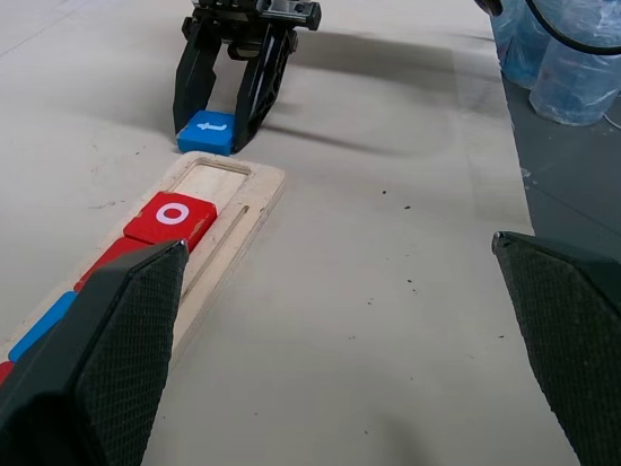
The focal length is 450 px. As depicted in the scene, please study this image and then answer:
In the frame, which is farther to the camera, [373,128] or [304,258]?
[373,128]

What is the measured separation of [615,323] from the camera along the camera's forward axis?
6.5 cm

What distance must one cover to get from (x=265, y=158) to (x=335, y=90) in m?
0.09

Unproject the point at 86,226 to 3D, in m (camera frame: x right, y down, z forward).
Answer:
(-0.105, -0.003, 0.207)

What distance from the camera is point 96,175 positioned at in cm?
23.4

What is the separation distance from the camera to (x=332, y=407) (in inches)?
5.64

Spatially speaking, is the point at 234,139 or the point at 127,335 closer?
the point at 127,335

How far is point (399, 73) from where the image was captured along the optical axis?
12.27 inches

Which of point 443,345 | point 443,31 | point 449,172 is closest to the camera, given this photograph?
point 443,345

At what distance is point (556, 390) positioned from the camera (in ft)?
0.27

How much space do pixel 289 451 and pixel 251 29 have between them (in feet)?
0.73

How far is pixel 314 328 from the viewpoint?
6.48 inches

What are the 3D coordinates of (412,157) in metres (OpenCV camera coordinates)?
(0.055, -0.041, 0.241)

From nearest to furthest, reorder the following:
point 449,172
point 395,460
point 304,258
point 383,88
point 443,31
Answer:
point 395,460 → point 304,258 → point 449,172 → point 383,88 → point 443,31

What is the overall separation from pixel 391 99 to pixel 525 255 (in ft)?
0.70

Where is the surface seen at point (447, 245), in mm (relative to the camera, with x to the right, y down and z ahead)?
(60, 5, 195)

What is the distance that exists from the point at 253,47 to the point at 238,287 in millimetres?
161

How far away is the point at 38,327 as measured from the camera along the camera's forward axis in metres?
0.15

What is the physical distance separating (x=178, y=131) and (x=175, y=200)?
0.221ft

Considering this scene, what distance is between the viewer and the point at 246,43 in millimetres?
268

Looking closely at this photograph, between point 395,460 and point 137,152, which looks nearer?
point 395,460

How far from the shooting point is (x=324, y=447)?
135 millimetres

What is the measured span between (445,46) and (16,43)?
34.9 centimetres
